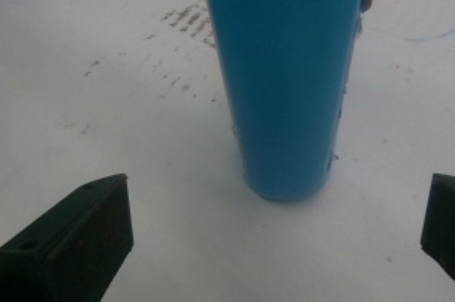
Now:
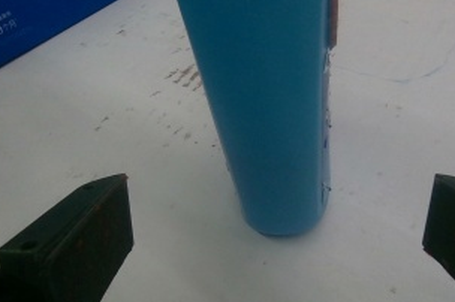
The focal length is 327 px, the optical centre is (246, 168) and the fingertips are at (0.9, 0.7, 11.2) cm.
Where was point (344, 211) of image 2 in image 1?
[347, 178]
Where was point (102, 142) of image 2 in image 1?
[93, 90]
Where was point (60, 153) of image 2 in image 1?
[48, 101]
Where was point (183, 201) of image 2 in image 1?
[181, 160]
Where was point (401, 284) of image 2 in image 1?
[398, 254]
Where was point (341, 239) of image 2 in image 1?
[342, 210]
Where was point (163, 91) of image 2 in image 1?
[159, 35]
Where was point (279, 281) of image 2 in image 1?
[277, 248]
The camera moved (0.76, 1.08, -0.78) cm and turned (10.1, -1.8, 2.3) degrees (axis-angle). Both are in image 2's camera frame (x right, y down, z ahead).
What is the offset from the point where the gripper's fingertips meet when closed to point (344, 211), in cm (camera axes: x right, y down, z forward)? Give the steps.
Match in image 1: (347, 178)
Lens distortion: small
Without the rotation = (347, 178) rotated by (-10.1, 1.8, -2.3) degrees = (362, 233)
Shift in y = 233 - 211 = 22 px
Pixels from centre = 233 - 168 = 65 px
Depth = (focal length * move down - pixels from centre * move ahead) / shift = (327 * 1.08 - 65 * (-0.78)) / 22 = (353.16 - (-50.7)) / 22 = 403.86 / 22 = 18.4 cm
Right of the camera = (x - centre x) * depth / focal length = (344 - 246) * 18.4 / 327 = 5.5 cm
Down from the camera = (y - centre y) * depth / focal length = (211 - 168) * 18.4 / 327 = 2.4 cm
Offset = (right, down, depth) - fingertips = (5.5, 2.4, 18.4) - (0.9, 0.7, 11.2) = (4.6, 1.7, 7.2) cm
Would closing now pinch that exact spot? no
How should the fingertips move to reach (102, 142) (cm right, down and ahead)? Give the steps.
Match in image 1: (93, 90)
Lens distortion: small
Without the rotation = (93, 90) rotated by (-10.1, 1.8, -2.3) degrees = (107, 155)
Shift in y = 155 - 142 = 13 px
Pixels from centre = 155 - 168 = -13 px
Depth = (focal length * move down - pixels from centre * move ahead) / shift = (327 * 1.08 - (-13) * (-0.78)) / 13 = (353.16 - 10.14) / 13 = 343.02 / 13 = 26.4 cm
Right of the camera = (x - centre x) * depth / focal length = (102 - 246) * 26.4 / 327 = -11.6 cm
Down from the camera = (y - centre y) * depth / focal length = (142 - 168) * 26.4 / 327 = -2.1 cm
Offset = (right, down, depth) - fingertips = (-11.6, -2.1, 26.4) - (0.9, 0.7, 11.2) = (-12.5, -2.8, 15.2) cm
Would closing now pinch that exact spot? no
